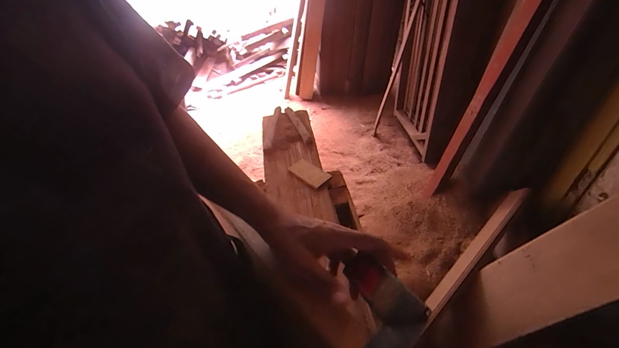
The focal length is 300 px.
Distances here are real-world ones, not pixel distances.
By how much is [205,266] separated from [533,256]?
883 millimetres

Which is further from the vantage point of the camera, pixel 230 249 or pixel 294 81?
pixel 294 81

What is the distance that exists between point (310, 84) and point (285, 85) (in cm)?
22.7

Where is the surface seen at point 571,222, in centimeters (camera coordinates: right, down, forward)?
(66.5, 12.4, 76.7)

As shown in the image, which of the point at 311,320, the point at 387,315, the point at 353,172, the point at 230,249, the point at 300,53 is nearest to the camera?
the point at 387,315

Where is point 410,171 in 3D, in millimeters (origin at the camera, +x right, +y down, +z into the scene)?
(538, -11, 1609)

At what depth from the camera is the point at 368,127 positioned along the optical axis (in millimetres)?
2157

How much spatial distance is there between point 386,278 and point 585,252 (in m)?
0.719

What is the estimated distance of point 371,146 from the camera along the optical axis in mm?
1988

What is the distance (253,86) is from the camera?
9.044 ft

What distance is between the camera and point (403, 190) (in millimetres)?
1490

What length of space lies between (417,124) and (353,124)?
437 mm

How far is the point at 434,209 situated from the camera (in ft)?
4.227

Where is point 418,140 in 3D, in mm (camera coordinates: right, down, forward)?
(637, -197, 1771)

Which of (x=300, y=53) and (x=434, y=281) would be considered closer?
(x=434, y=281)

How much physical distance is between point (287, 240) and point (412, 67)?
203.3cm

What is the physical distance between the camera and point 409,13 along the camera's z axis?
78.38 inches

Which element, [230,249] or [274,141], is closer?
[230,249]

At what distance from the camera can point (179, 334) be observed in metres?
0.329

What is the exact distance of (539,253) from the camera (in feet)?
2.696

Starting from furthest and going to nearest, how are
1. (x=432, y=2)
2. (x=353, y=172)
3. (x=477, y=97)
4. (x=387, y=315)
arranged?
(x=353, y=172) > (x=432, y=2) > (x=477, y=97) > (x=387, y=315)

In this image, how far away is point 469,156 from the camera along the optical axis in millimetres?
1243

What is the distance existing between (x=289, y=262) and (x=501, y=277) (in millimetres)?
850
